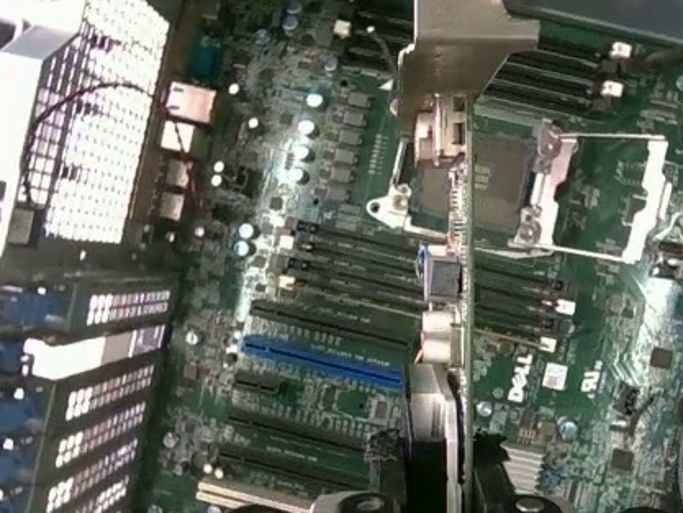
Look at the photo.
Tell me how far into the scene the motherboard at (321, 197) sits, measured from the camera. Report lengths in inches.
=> 13.9 inches
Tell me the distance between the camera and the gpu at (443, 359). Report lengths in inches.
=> 6.0 inches
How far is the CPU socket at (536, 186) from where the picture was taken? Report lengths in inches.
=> 13.1 inches
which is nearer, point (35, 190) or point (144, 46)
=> point (35, 190)
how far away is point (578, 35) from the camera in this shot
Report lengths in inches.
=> 13.2 inches
